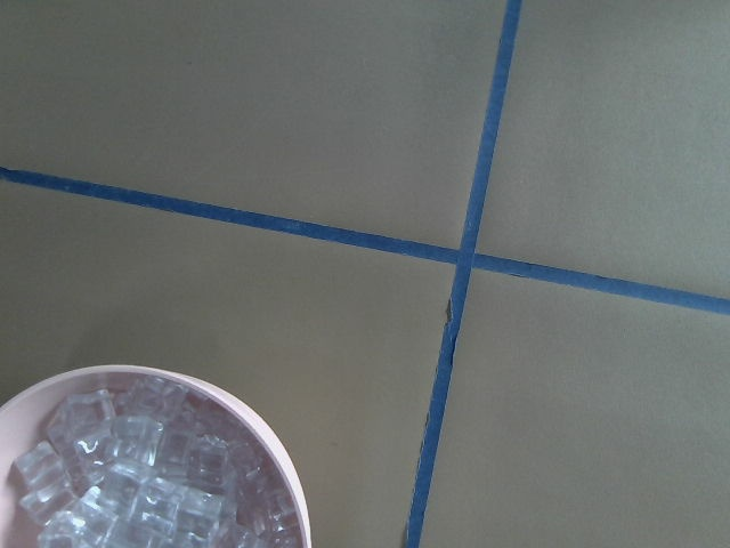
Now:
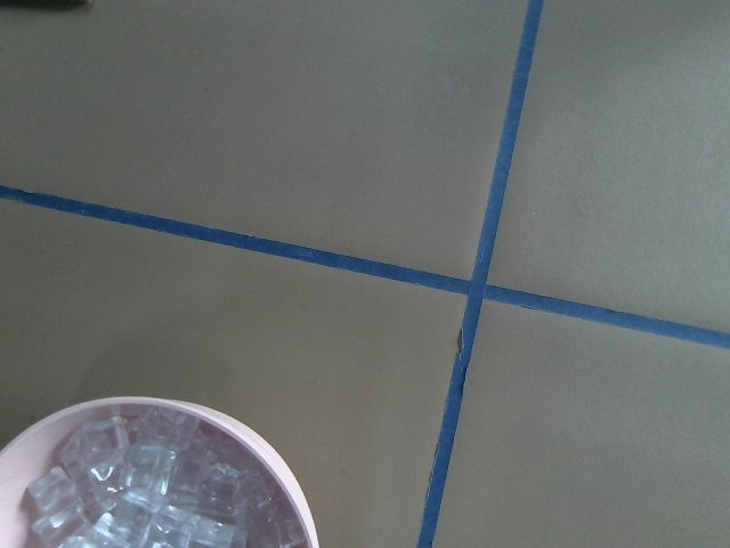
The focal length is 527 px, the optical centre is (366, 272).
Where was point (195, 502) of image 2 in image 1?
[184, 474]
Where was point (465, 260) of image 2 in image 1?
[453, 230]
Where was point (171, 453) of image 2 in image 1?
[159, 425]
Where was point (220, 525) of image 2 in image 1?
[209, 496]
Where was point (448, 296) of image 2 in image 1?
[437, 266]
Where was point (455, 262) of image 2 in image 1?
[443, 231]
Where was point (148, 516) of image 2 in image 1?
[136, 488]
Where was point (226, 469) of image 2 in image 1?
[214, 441]
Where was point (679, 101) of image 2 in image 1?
[666, 64]
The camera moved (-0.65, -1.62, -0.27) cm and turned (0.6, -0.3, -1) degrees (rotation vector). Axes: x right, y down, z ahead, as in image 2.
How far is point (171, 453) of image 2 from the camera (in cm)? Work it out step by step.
Same point in image 1: (159, 425)
Lens distortion: small
Corrected for the turn = (159, 425) rotated by (-0.6, 0.3, 1) degrees = (159, 427)
Disparity in y = 427 − 453 = -26 px
Pixels from centre = 427 − 272 = 155 px
Depth = (focal length × move down − pixels from centre × move ahead) / disparity = (527 × (-1.62) − 155 × (-0.27)) / (-26) = (-853.74 − (-41.85)) / (-26) = -811.89 / (-26) = 31.2 cm
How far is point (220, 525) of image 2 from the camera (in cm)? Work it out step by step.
Same point in image 1: (209, 496)
Lens distortion: small
Corrected for the turn = (209, 496) rotated by (-0.6, 0.3, 1) degrees = (207, 499)
Disparity in y = 499 − 525 = -26 px
Pixels from centre = 499 − 272 = 227 px
Depth = (focal length × move down − pixels from centre × move ahead) / disparity = (527 × (-1.62) − 227 × (-0.27)) / (-26) = (-853.74 − (-61.29)) / (-26) = -792.45 / (-26) = 30.5 cm
